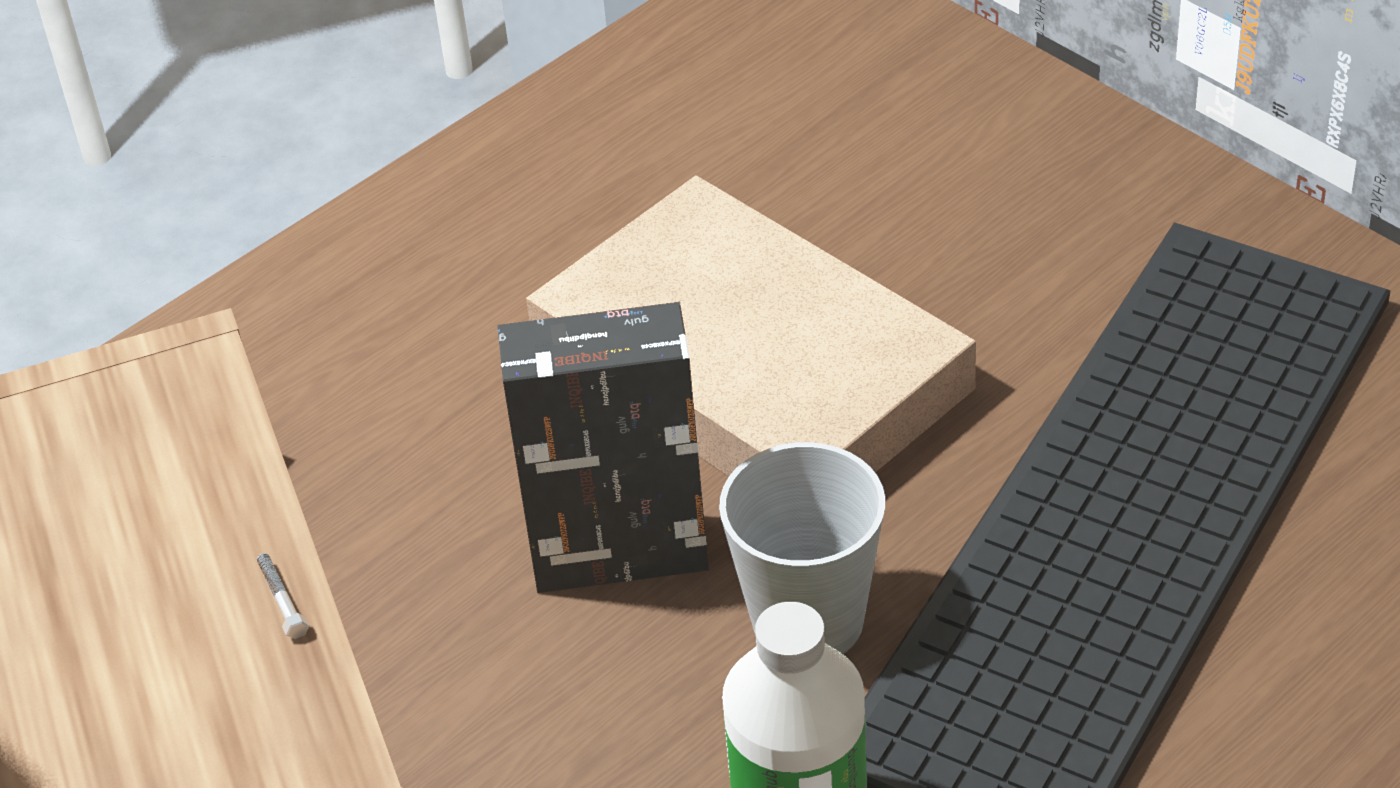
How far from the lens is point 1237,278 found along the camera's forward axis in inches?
58.85

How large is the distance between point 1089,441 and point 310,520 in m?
0.420

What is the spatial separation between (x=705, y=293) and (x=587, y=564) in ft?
0.624

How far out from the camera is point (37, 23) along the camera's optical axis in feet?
9.395

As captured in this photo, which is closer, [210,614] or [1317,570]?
[210,614]

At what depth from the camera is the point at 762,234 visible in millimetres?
1513

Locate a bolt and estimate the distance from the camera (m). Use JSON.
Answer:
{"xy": [292, 618], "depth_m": 0.949}

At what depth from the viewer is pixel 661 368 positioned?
1280mm

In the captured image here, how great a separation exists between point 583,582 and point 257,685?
0.455 meters

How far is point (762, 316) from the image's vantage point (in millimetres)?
1466

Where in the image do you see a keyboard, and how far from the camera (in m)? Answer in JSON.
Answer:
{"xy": [1120, 525], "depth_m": 1.372}

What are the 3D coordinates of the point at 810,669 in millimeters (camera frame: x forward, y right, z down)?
(1165, 49, 121)

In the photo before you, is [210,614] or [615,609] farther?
[615,609]

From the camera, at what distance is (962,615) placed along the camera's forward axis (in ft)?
4.385

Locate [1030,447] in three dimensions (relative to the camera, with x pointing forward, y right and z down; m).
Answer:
(1.418, 0.177, 0.029)

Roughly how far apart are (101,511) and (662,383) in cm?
35.6

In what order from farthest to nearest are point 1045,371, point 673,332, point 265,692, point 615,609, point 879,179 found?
1. point 879,179
2. point 1045,371
3. point 615,609
4. point 673,332
5. point 265,692

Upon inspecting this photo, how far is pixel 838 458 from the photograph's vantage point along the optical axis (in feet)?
4.335

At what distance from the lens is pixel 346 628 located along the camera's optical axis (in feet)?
4.519
